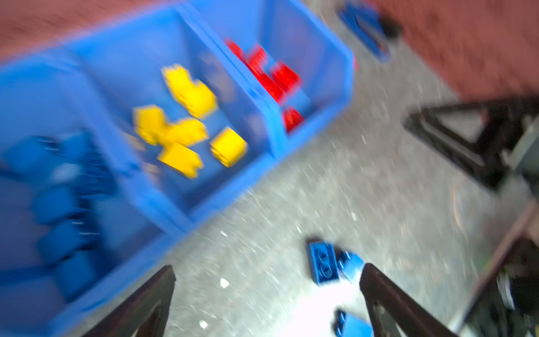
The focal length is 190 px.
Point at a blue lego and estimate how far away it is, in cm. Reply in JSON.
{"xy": [324, 271], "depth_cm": 26.3}
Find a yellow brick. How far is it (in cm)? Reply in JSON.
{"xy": [229, 145], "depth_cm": 28.1}
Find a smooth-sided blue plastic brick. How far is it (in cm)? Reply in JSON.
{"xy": [351, 263], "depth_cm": 25.7}
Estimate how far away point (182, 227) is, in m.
0.215
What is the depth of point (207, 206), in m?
0.233
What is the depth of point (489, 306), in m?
0.288
